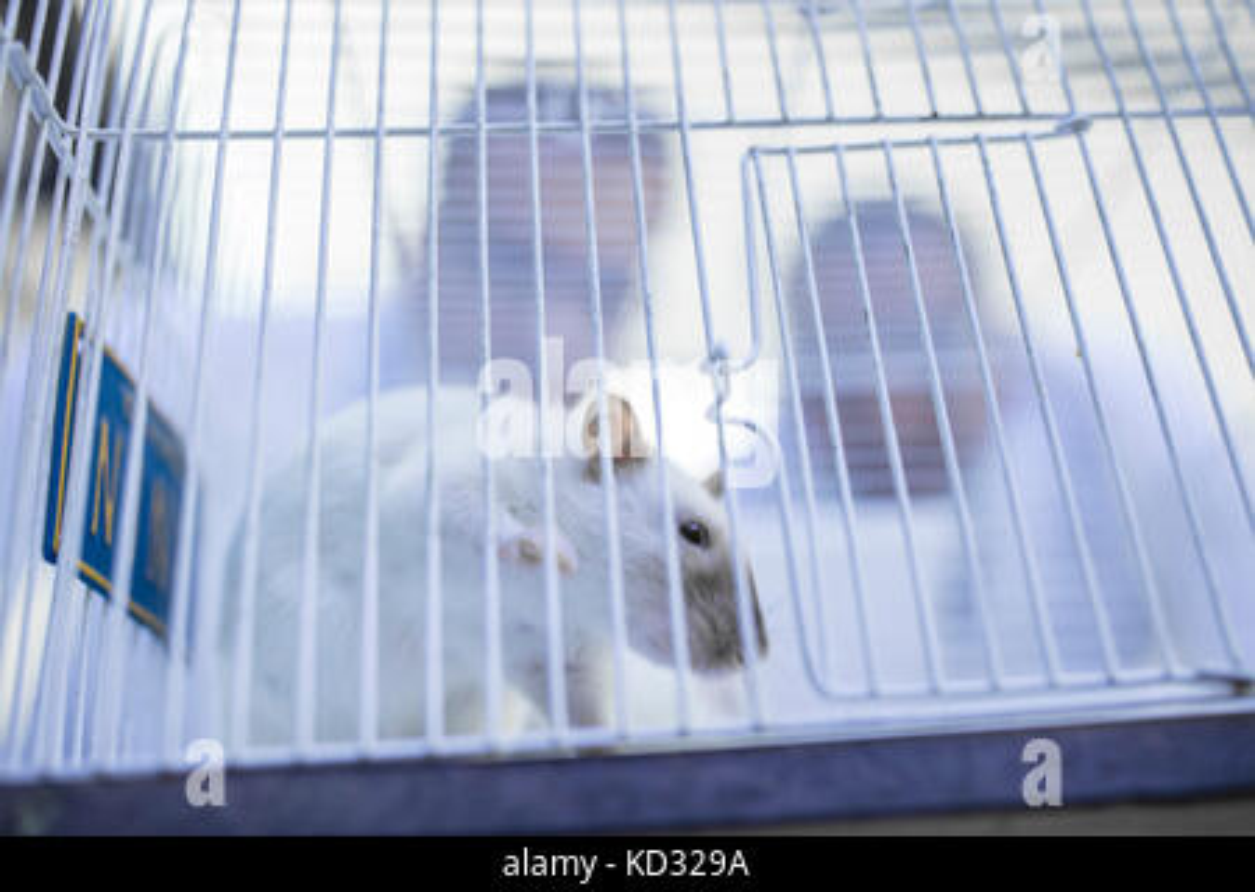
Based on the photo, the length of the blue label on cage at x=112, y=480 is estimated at 10.2 centimeters.
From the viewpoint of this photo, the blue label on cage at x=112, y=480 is 40.9 centimeters away.
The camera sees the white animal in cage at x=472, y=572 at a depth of 45.5 centimeters.
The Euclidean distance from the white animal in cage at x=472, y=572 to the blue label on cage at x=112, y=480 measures 11.3 centimeters.
